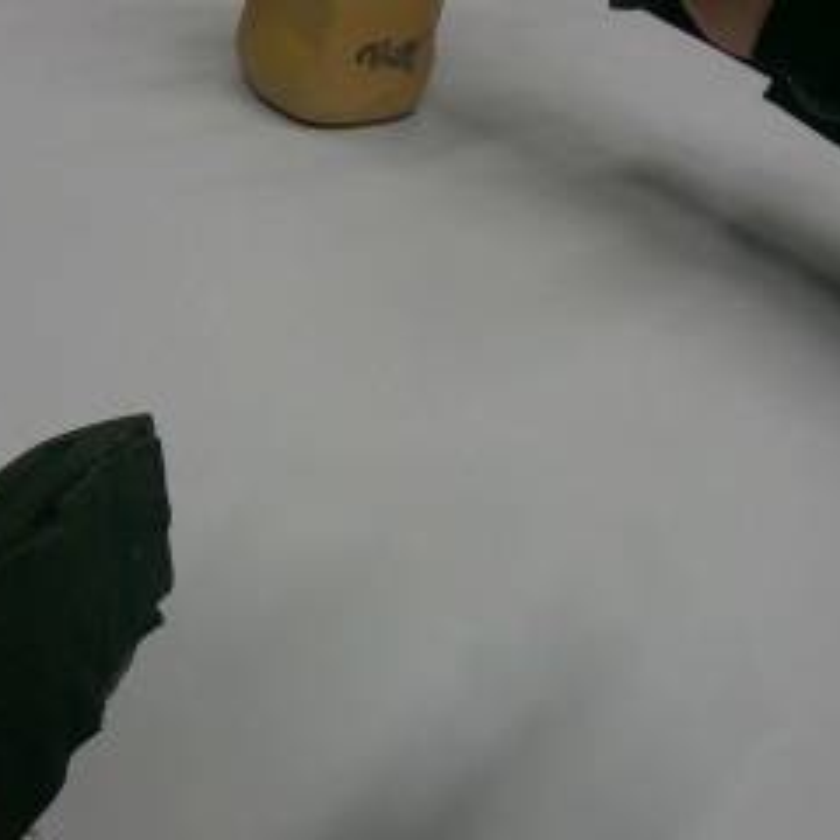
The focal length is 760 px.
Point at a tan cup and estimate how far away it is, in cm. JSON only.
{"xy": [330, 54], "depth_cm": 29.7}
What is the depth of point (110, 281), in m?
0.223
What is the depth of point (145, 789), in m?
0.136
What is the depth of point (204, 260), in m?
0.242
